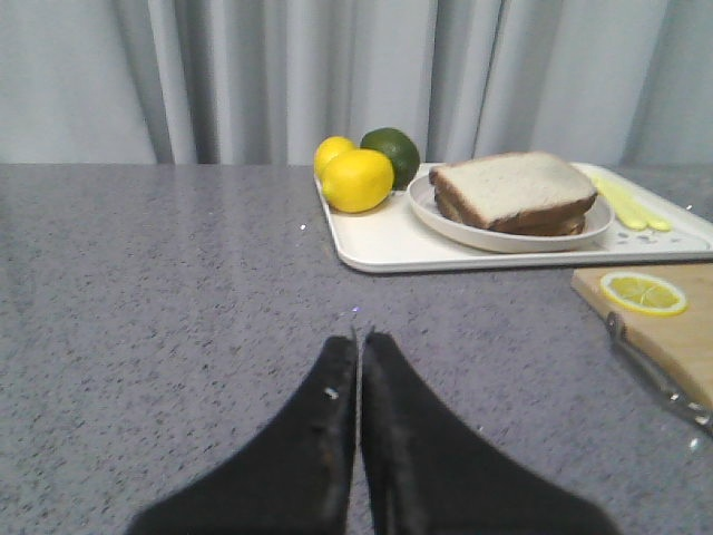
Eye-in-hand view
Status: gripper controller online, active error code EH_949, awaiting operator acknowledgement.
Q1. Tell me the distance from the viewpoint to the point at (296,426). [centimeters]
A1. The point at (296,426) sits about 8.2 cm away.

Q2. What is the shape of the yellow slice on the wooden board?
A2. It is round.

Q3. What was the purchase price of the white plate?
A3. The photo cannot show its price.

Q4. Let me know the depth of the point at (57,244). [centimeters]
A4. Roughly 48.1 cm.

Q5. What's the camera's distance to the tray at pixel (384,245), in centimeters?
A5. 50.4 cm from the camera.

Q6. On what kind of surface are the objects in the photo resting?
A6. A grey speckled countertop.

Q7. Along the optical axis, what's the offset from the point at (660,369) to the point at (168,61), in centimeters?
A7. 28.8 cm farther.

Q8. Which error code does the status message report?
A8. EH_949

